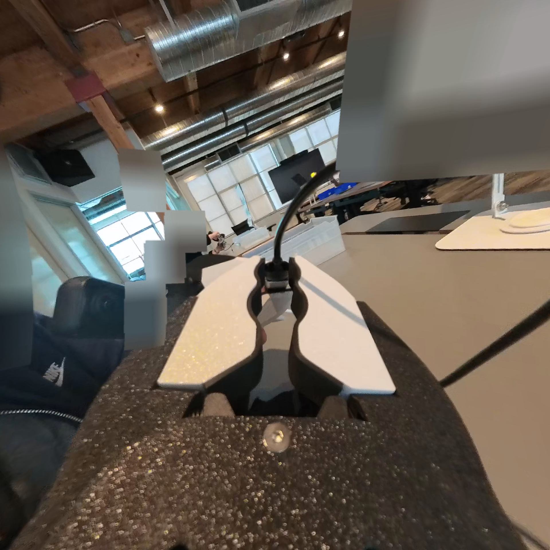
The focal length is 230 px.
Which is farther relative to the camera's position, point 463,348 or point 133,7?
point 133,7

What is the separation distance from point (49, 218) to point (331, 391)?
4.24 m

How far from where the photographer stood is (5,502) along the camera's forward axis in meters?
0.19

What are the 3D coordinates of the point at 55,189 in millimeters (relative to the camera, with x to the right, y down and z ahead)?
(-3157, -1227, 3322)

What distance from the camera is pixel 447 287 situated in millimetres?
311

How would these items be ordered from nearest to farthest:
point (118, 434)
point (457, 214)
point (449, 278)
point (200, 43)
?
point (118, 434)
point (449, 278)
point (457, 214)
point (200, 43)

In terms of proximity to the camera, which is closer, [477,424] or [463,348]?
[477,424]

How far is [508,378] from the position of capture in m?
0.18

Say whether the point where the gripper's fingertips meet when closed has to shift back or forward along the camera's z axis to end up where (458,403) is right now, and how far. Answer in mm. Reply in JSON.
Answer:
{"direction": "forward", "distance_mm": 37}

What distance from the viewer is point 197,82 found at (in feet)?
12.37

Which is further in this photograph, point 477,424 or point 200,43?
point 200,43

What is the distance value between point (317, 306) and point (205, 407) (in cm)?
5.3

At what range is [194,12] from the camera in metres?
2.14

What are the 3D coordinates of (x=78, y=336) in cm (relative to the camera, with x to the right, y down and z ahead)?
(-13.8, 4.3, 16.2)

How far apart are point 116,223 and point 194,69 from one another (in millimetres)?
3603

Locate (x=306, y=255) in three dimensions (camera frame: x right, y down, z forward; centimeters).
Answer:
(8.5, -5.4, 62.7)

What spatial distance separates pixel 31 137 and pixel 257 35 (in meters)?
3.26

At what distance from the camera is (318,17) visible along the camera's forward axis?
103.53 inches

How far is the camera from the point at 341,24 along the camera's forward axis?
154.26 inches

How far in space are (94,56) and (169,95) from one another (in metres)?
1.54

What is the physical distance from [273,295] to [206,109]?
19.408 feet

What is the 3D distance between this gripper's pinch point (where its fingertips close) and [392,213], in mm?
766

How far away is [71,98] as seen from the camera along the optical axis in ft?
8.23

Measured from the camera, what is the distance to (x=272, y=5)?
2158mm

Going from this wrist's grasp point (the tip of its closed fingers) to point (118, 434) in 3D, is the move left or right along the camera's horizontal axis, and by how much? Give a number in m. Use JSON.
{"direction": "left", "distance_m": 0.036}

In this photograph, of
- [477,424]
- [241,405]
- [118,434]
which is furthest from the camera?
[241,405]

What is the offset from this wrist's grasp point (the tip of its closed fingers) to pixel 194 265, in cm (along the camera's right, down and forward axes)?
(-7.9, -0.1, 8.0)
